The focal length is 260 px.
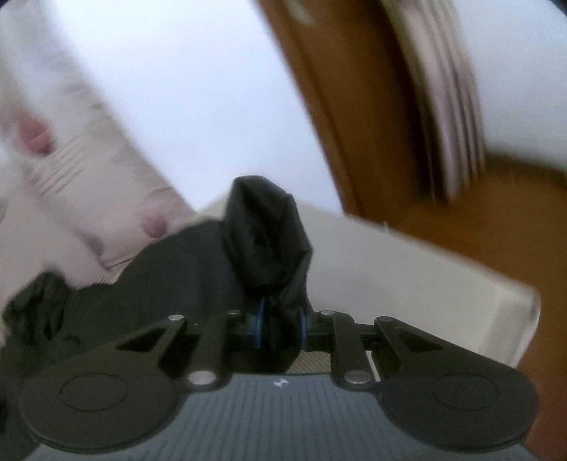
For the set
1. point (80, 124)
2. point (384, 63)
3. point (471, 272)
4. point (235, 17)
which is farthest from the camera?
point (384, 63)

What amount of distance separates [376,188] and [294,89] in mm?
470

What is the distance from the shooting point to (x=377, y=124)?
835mm

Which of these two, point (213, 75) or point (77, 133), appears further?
point (213, 75)

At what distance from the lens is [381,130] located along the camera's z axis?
2.795 ft

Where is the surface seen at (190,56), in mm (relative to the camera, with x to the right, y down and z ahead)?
(-228, -473, 523)

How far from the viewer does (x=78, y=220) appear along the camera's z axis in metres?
0.49

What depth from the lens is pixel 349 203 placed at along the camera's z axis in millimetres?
895

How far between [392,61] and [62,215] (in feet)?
3.78

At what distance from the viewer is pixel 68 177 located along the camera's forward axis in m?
0.44

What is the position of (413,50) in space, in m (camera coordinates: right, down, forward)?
(0.473, -0.692, 0.676)

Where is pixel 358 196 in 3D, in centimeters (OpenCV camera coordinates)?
(27.1, -16.5, 90.3)

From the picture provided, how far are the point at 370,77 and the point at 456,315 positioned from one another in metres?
0.85

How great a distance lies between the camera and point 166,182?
0.60 meters

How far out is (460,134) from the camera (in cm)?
87.5

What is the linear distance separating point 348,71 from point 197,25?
0.49m

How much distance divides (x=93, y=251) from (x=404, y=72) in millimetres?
1192

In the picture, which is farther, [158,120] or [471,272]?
[158,120]

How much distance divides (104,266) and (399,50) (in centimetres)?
122.4

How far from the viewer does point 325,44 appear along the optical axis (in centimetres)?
64.9

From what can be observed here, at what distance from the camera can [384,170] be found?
92.1cm

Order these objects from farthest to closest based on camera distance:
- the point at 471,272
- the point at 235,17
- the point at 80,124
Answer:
the point at 235,17, the point at 80,124, the point at 471,272

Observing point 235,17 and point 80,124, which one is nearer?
point 80,124
